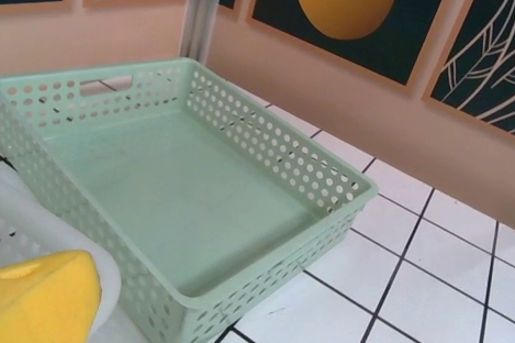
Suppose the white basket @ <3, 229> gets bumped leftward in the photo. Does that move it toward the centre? no
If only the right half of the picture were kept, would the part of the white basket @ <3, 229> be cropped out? yes
